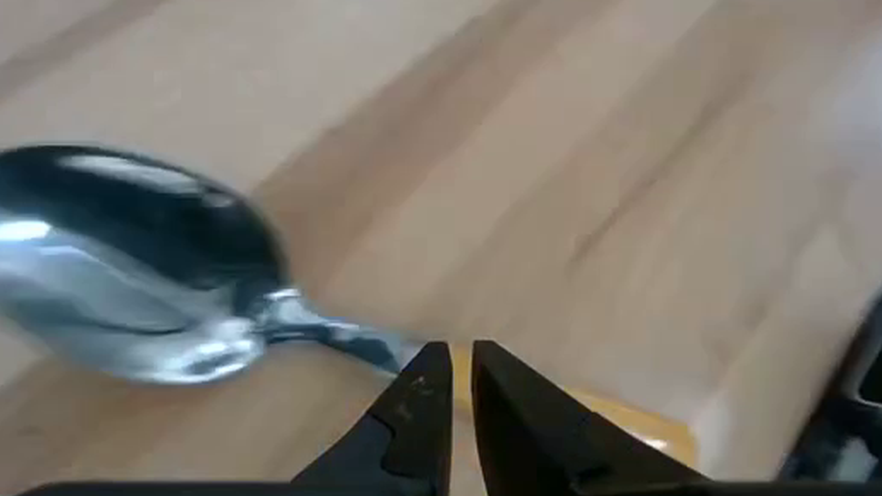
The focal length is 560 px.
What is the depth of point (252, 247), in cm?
11.8
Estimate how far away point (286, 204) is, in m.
0.125
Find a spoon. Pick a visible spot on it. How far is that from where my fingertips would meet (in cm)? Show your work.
Where the fingertips would meet: pixel (456, 370), depth ~ 11.0 cm
Spoon: pixel (113, 250), depth ~ 10.5 cm
Ahead = object depth - fingertip depth = 10.5 - 11.0 = -0.5 cm
Right of the fingertips ~ -6.6 cm
Down from the fingertips ~ -2.3 cm
Straight-line distance = sqrt(ahead**2 + right**2 + down**2) = sqrt((-0.5)**2 + (-6.6)**2 + (-2.3)**2) = 7.0 cm
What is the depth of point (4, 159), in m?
0.100
